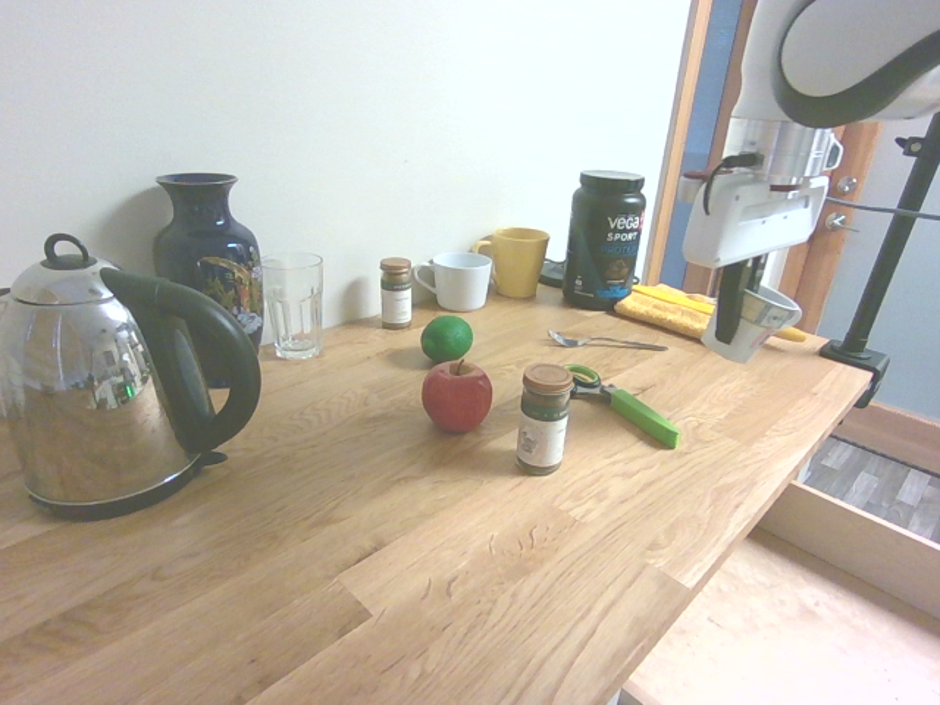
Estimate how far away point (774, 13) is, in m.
0.48
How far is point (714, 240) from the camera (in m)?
0.51
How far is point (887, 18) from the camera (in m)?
0.36
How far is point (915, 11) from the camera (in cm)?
34.7
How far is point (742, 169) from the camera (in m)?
0.52
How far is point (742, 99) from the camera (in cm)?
52.7
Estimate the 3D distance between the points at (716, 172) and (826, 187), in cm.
18.4
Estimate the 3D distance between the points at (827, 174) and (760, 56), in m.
0.15
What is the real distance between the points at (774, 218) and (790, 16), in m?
0.20
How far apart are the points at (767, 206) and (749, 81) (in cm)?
11.4
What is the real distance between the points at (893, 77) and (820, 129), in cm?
14.2
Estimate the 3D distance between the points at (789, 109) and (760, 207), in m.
0.13
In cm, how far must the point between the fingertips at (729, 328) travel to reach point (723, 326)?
0.9
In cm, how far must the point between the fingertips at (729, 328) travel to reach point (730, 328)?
1.1
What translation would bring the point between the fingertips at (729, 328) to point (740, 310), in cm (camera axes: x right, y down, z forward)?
0.2, -1.8, -2.4
